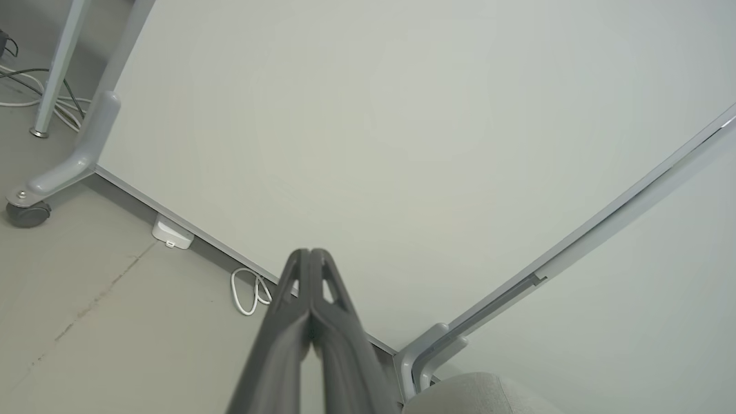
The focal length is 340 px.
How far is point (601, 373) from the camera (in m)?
0.978
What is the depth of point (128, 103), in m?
0.681
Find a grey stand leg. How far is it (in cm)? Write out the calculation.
Position in the image: (26, 208)
Edge pixels: (13, 223), (119, 108)
Apparent size = sqrt((119 - 13)^2 + (223 - 108)^2) = 156 px
True size ≈ 29.7 cm
Distance from the camera = focal length * true size / apparent size = 340 * 29.7 / 156 = 64.7 cm
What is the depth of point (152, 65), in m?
0.644
